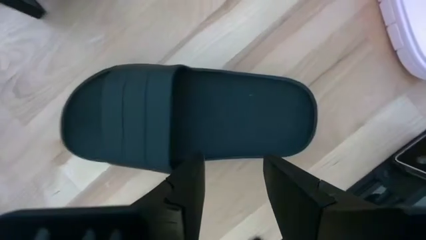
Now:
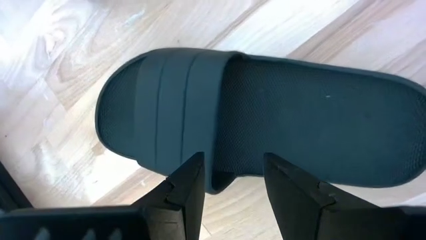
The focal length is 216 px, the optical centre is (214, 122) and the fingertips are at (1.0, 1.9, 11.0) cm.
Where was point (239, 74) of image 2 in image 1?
[185, 83]
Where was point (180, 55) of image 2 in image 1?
[138, 69]
